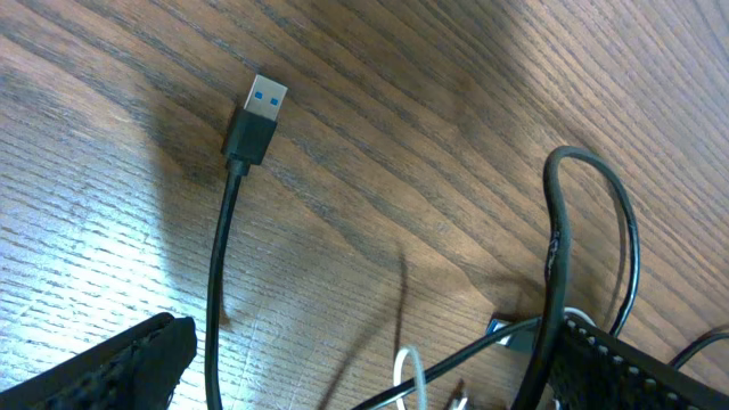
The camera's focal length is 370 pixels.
### Measure how far the USB plug @ (255,120) is from the gripper's fingertips. Give it in cm. Spell it out.
Eight centimetres.

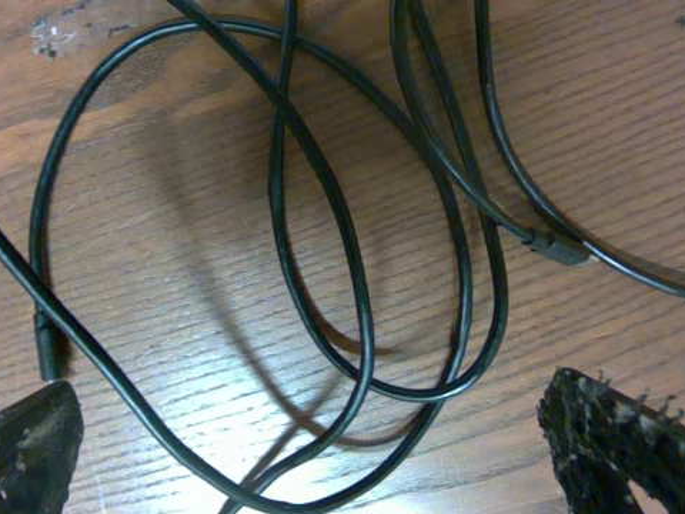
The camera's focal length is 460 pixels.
### Measure how far the small collar @ (554,246) is from the gripper's fingertips. Give it in cm. Spell it out.
Twelve centimetres.

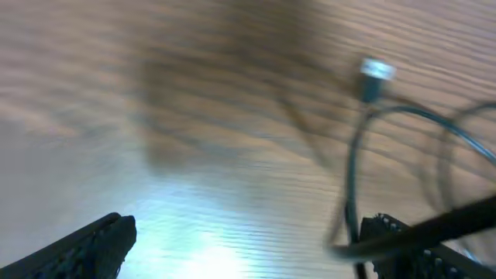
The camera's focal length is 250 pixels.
### Measure how far the silver plug @ (378,74) is from the gripper's fingertips. Give it in cm. Spell it out.
Sixteen centimetres.

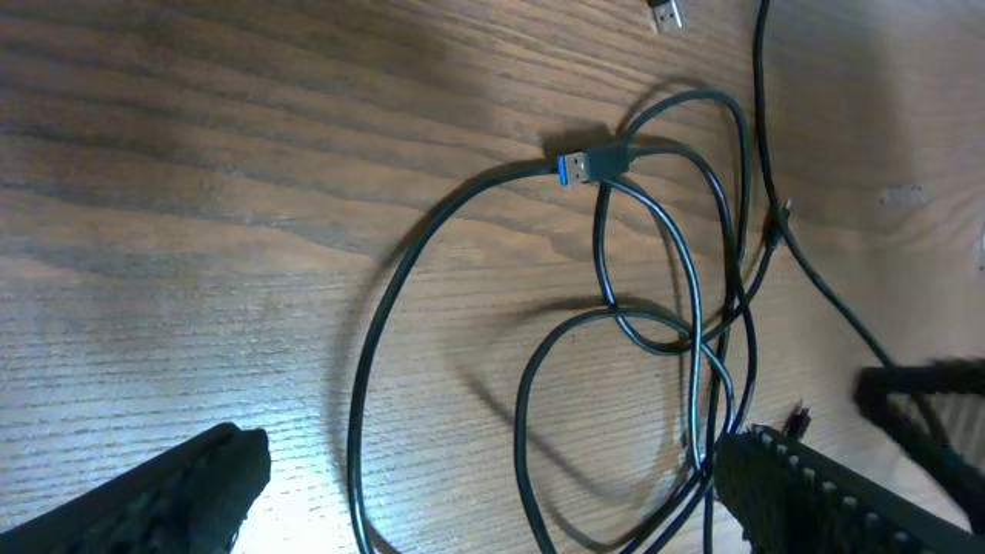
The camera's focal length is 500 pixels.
### Measure how far the plug @ (577,163) is from the gripper's fingertips. Give it in cm. Spell it out.
Sixteen centimetres.

